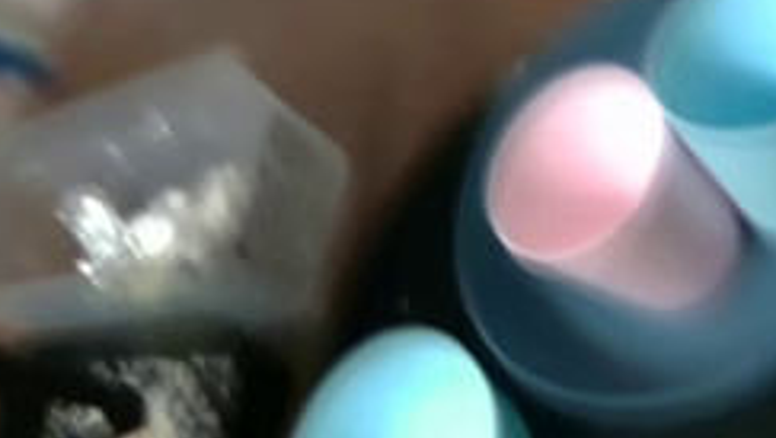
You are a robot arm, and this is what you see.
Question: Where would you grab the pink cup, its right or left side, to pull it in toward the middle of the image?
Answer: left

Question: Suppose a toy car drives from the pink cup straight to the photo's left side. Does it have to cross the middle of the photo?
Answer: yes

